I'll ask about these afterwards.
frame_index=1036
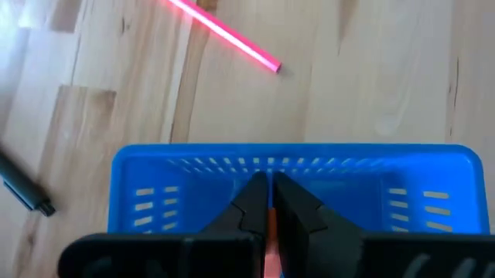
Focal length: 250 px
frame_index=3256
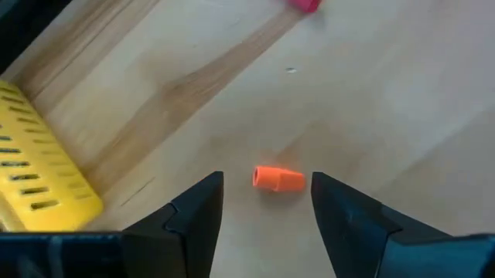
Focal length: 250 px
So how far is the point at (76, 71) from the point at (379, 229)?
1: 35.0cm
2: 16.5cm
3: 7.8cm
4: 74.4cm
2: 16.5cm
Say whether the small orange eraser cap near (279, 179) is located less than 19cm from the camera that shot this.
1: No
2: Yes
2: Yes
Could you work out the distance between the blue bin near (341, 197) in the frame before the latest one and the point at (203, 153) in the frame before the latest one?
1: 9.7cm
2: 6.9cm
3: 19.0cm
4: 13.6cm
1: 9.7cm
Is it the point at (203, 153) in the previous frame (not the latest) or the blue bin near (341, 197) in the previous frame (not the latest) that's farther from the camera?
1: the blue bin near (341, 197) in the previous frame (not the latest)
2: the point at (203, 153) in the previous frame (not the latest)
1: the blue bin near (341, 197) in the previous frame (not the latest)
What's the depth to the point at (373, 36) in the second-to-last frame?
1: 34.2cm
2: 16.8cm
2: 16.8cm
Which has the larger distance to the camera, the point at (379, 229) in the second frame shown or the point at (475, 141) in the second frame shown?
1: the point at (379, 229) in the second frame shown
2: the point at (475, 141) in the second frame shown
2: the point at (475, 141) in the second frame shown
